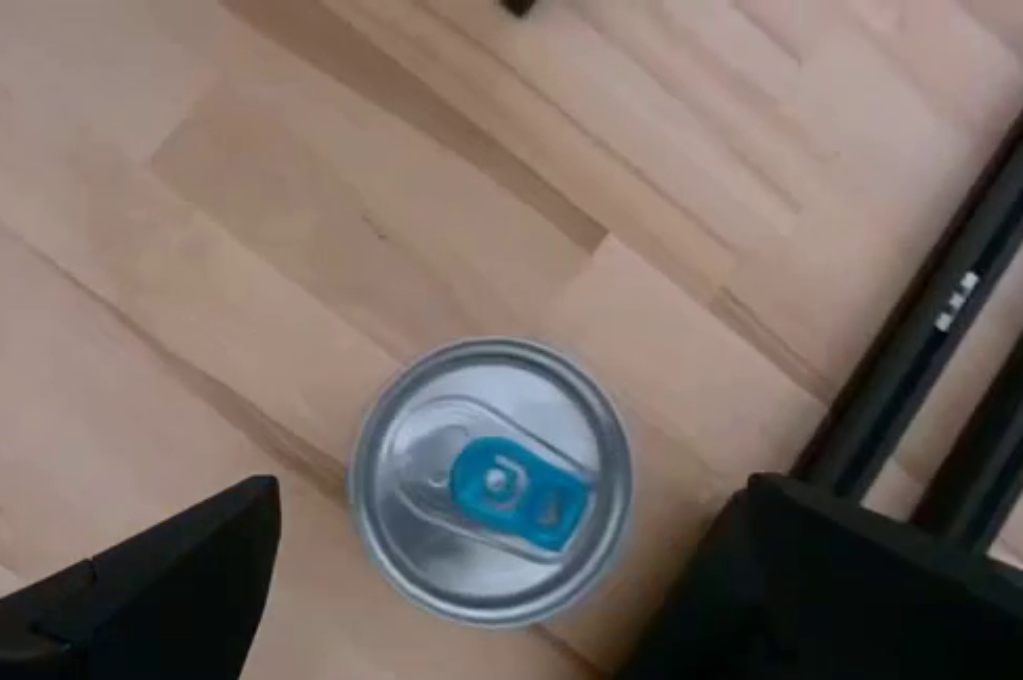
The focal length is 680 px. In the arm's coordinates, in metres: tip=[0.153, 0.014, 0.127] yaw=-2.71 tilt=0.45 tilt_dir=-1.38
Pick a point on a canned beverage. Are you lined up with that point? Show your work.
Canned beverage: at (492, 473)
Spot straight below the gripper: (441, 460)
Offset right in the image ≈ 0.019 m
Offset up in the image ≈ -0.004 m
Image right, in the arm's axes = (cos(yaw), sin(yaw)) = (cos(-2.71), sin(-2.71)) = (-0.908, -0.418)
Image up, in the arm's axes = (-sin(yaw), cos(yaw)) = (0.418, -0.908)
Move = offset right * image right + offset up * image up = 0.019 * (-0.908, -0.418) + (-0.004) * (0.418, -0.908) = (-0.019, -0.004) m
Goal = tip + move = (0.153, 0.014) + (-0.019, -0.004) = (0.134, 0.010) m
Length of the move = sqrt((-0.019)^2 + (-0.004)^2) = 0.019 m
Lined up (within 0.02 m)? 0.019 < 0.02, so yes
